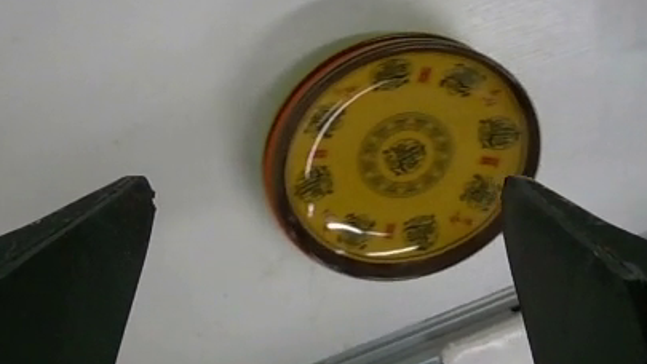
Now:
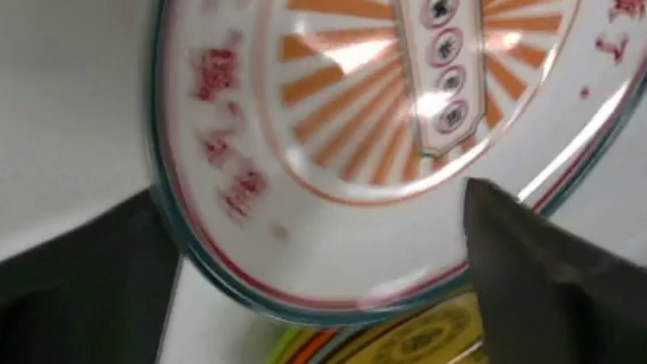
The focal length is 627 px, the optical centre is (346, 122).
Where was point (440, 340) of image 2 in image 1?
[427, 166]
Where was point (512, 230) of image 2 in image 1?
on the gripper
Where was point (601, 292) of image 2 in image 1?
on the gripper
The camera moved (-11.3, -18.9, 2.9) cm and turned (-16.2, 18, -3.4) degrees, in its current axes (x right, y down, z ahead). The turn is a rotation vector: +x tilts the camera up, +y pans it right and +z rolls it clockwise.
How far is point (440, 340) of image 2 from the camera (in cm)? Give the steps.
Same point in image 1: (427, 166)
Lens distortion: small
Corrected for the turn = (427, 166) rotated by (16.2, -18, 3.4) degrees = (229, -16)
Parallax in y = -16 − 340 = -356 px
Pixels from centre = -16 − 122 = -138 px
Depth = (focal length × move down − pixels from centre × move ahead) / parallax = (627 × (-18.9) − (-138) × 2.9) / (-356) = (-11850.3 − (-400.2)) / (-356) = -11450.1 / (-356) = 32.2 cm
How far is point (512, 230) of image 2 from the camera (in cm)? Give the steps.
Same point in image 1: it moves with the camera, so can't triangulate
Estimated depth ≈ 10.5 cm
